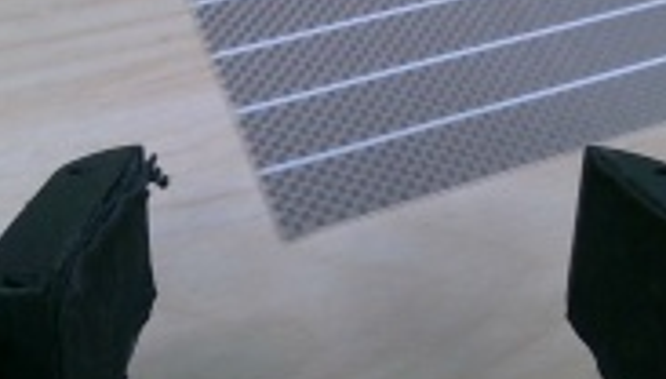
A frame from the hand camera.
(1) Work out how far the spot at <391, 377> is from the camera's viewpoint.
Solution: 118 mm
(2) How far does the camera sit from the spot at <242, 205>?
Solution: 129 mm
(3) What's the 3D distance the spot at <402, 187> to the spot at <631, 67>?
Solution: 52 mm
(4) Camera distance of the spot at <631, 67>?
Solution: 150 mm
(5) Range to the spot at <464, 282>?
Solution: 126 mm
